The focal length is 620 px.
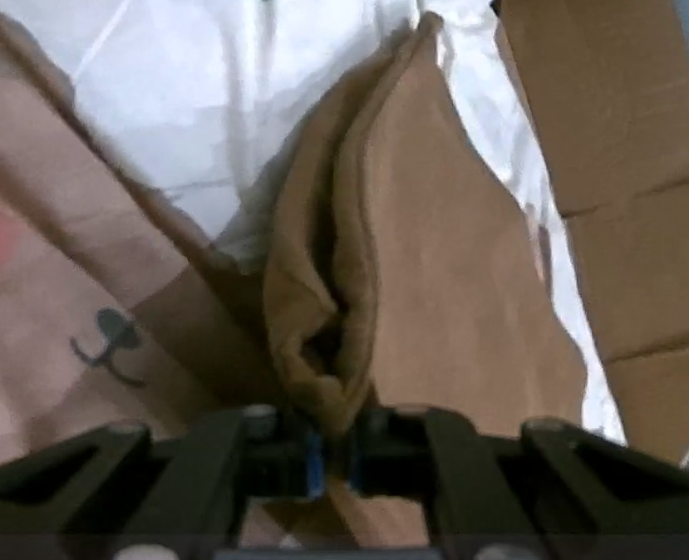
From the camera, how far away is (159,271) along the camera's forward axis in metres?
0.187

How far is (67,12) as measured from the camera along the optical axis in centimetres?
16.6

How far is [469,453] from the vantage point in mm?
89

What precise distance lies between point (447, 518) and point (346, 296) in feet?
0.319

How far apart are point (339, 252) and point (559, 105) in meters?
0.614

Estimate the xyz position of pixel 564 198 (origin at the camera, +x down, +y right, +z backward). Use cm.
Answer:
(-9.8, 27.4, -72.1)

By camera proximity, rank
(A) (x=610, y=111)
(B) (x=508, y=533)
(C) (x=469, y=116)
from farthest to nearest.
1. (A) (x=610, y=111)
2. (C) (x=469, y=116)
3. (B) (x=508, y=533)

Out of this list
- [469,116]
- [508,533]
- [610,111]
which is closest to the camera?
[508,533]

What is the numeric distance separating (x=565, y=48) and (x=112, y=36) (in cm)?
62.6

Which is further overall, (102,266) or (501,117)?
(501,117)

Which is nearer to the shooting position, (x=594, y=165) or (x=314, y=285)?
(x=314, y=285)

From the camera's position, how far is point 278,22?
251 millimetres

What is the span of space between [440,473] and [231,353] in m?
0.129

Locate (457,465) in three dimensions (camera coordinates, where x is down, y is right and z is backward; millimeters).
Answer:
(27, 16, -85)

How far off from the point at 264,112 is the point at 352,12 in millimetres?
106

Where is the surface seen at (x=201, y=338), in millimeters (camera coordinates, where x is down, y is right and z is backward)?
(19, -46, -194)

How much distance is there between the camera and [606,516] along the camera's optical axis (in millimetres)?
66

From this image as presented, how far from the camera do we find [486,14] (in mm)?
509

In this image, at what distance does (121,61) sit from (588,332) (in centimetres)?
63.7

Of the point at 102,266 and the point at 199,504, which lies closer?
the point at 199,504

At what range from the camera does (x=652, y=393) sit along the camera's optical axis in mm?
716

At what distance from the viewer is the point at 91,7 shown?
17.5 centimetres

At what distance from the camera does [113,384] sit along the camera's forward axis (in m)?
0.162
